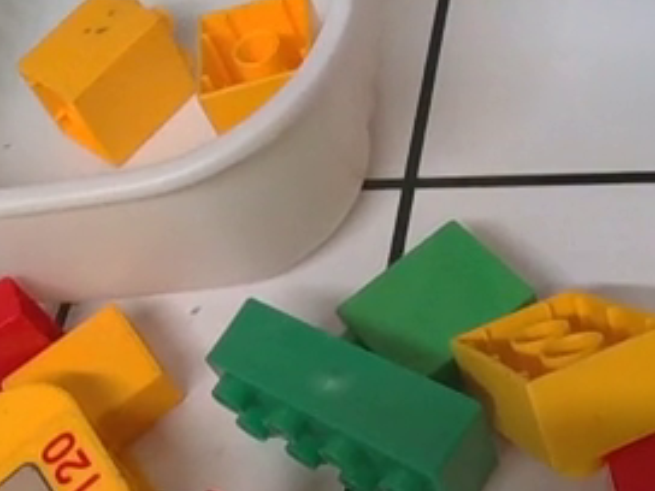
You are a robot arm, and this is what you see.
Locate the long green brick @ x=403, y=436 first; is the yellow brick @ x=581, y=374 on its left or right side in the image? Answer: right
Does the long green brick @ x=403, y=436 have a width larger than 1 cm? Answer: yes
